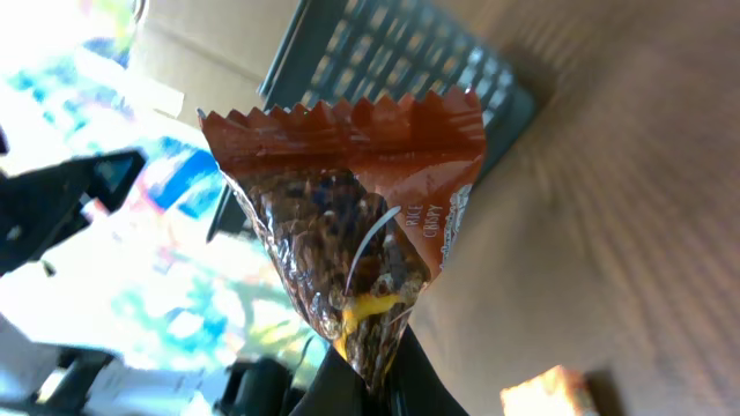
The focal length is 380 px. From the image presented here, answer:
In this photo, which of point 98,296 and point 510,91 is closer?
point 510,91

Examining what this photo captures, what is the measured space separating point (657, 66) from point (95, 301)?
5.313ft

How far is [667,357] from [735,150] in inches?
5.13

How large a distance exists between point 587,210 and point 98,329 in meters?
1.682

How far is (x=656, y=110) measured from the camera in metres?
0.284

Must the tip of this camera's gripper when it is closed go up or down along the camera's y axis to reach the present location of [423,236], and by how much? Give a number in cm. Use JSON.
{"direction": "up", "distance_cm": 2.9}

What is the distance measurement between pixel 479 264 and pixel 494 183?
10.2cm

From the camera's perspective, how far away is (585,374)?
25.1 centimetres

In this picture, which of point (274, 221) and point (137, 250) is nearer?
point (274, 221)

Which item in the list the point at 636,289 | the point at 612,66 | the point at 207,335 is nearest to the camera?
the point at 636,289

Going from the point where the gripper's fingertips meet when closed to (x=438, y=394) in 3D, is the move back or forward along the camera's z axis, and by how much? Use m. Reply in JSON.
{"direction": "back", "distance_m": 0.037}

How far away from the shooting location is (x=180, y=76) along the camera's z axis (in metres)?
0.850

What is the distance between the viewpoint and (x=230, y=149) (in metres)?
0.087

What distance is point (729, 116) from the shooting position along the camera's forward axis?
0.235 meters

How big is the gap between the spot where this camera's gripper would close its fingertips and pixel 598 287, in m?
0.242

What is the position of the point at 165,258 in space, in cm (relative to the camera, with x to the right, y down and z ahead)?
(-64.5, 16.7, 119.9)

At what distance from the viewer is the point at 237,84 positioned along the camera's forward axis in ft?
2.839

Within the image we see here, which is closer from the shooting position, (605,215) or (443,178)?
(443,178)

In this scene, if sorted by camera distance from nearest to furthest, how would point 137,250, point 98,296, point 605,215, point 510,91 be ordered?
point 605,215
point 510,91
point 137,250
point 98,296

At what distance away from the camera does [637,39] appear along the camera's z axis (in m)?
0.331

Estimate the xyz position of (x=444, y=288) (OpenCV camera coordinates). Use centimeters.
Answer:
(9.3, 9.8, 45.0)

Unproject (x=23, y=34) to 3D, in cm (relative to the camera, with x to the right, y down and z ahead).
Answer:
(-72.3, -36.4, 78.6)

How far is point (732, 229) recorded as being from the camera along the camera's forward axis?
0.209 meters

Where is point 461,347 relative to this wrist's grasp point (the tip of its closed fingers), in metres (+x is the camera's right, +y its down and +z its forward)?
(0.096, 0.107, 0.283)

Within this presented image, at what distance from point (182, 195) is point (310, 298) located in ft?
3.621

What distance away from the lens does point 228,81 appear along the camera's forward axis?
85.9 cm

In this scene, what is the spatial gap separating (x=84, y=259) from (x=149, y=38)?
790mm
